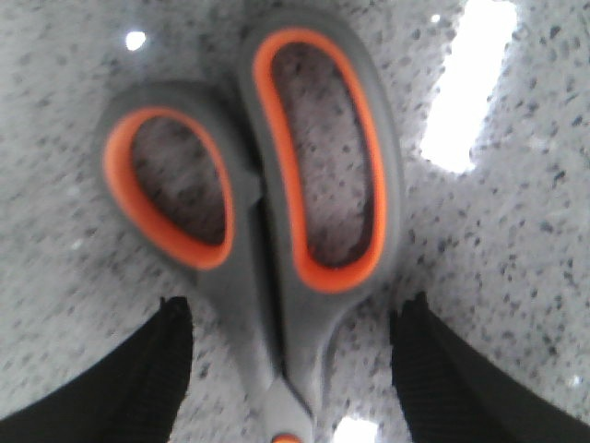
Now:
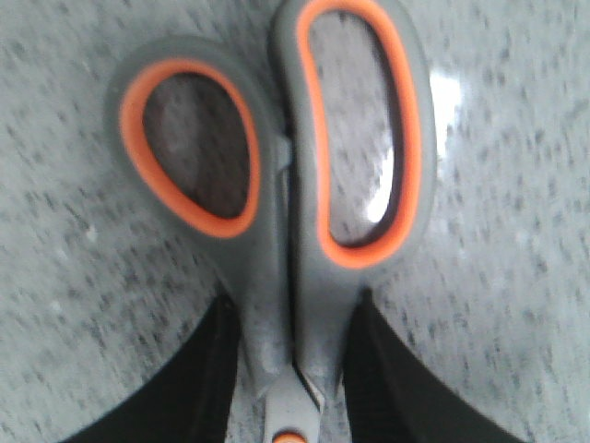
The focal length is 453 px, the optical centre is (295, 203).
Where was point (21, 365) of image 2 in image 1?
[64, 278]
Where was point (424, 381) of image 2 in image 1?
on the gripper
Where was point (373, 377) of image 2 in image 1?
on the gripper
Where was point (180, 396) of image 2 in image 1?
on the gripper
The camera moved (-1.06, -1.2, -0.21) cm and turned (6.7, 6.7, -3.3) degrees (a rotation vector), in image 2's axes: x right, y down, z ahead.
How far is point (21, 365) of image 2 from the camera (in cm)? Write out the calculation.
In image 1: (64, 278)
Lens distortion: small
With the camera's turn undone = (64, 278) rotated by (-6.7, -6.7, 3.3) degrees = (-21, 325)
Shift in x = -21 - 21 = -42 px
Pixels from centre = -21 - 295 = -316 px
Depth = (focal length × move right - pixels from centre × move ahead) / shift = (453 × (-1.06) - (-316) × (-0.21)) / (-42) = (-480.18 - 66.36) / (-42) = -546.54 / (-42) = 13.0 cm
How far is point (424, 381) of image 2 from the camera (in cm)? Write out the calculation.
In image 1: it moves with the camera, so can't triangulate
Depth by eye ≈ 7.8 cm
